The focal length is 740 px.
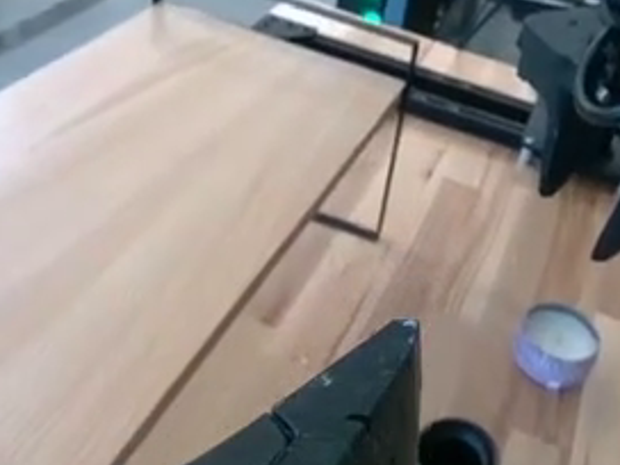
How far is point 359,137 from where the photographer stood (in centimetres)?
47.8

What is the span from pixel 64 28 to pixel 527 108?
84.48 inches

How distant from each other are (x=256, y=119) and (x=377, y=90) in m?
0.096

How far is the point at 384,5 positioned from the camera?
2.286 m

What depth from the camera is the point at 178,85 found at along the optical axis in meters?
0.504

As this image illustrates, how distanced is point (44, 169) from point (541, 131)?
0.491 m

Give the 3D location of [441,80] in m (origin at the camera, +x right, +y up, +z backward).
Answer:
(0.146, 0.169, -0.815)

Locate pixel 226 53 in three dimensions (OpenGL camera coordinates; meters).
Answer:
(-0.055, 0.125, -0.543)

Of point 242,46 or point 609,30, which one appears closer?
point 609,30

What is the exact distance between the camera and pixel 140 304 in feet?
1.172

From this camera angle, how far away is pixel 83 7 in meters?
2.721

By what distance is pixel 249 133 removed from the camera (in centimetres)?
46.9

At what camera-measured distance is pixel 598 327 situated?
56.6 cm

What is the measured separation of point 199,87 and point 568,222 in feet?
1.192

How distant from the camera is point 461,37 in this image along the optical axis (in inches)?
104.16

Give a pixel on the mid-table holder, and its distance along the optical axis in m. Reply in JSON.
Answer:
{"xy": [457, 459], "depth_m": 0.283}

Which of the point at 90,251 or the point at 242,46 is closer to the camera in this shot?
the point at 90,251

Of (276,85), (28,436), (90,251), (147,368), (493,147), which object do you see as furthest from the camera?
(493,147)
